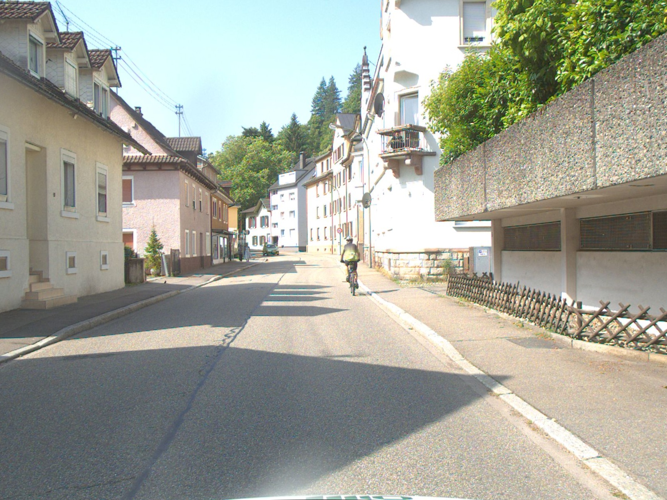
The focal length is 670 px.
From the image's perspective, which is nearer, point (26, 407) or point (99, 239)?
point (26, 407)

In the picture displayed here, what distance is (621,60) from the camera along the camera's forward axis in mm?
7685

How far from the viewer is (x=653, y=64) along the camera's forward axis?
6942 mm

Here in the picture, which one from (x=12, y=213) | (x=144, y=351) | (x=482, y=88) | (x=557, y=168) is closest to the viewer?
(x=557, y=168)

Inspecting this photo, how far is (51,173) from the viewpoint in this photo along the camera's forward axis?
59.6ft

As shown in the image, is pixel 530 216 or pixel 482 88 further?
pixel 530 216

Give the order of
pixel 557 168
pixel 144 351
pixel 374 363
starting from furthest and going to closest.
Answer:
pixel 144 351
pixel 557 168
pixel 374 363

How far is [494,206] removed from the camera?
12.8m

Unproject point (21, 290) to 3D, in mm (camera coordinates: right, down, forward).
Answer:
(-7500, 932, 16062)

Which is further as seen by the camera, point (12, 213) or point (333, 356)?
point (12, 213)

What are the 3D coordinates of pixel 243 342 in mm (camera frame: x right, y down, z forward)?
(-1434, 1411, 10716)

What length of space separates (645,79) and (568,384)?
3183mm

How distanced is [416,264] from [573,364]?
18.1 metres

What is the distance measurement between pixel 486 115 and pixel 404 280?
13.9 m

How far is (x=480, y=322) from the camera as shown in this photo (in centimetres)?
1222

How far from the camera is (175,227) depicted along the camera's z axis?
3539cm

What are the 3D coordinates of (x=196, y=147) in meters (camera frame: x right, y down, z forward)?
(-9.25, -6.64, 45.38)

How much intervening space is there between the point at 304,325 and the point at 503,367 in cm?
539

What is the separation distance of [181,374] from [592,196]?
663cm

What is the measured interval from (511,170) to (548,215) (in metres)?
3.48

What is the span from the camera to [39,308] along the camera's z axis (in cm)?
1612

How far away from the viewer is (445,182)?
56.8 feet

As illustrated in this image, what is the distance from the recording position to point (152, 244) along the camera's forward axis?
110ft
